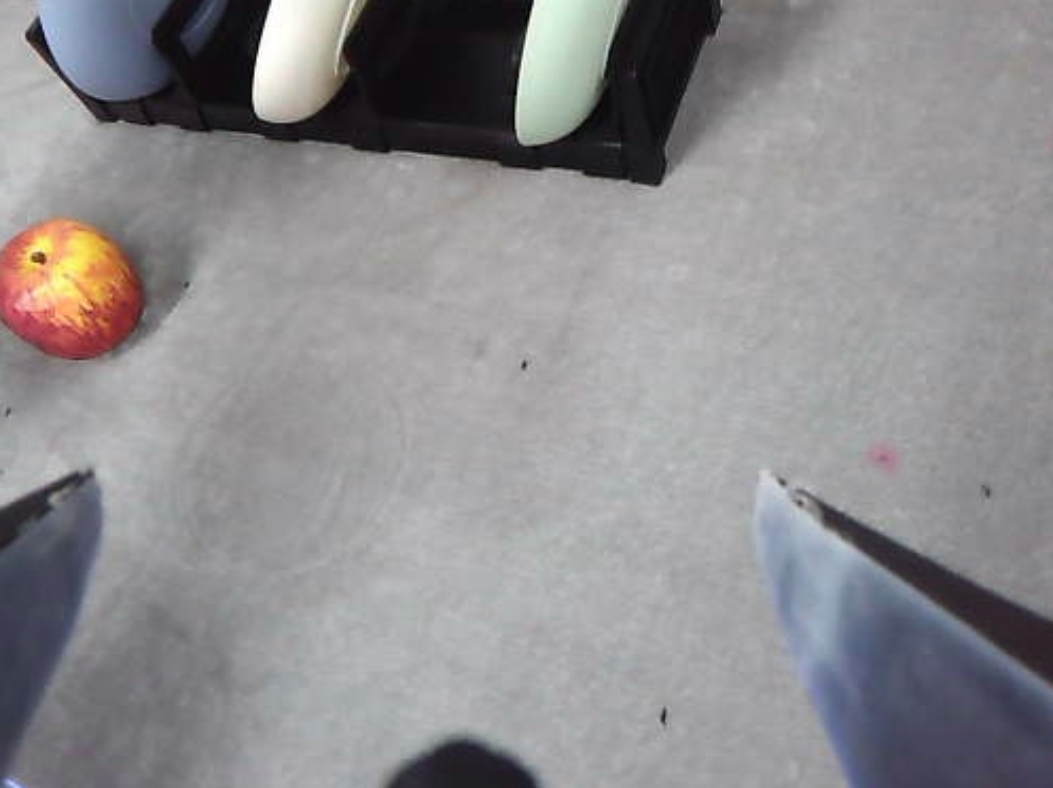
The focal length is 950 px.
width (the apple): 3.1 inches
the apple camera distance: 19.5 inches
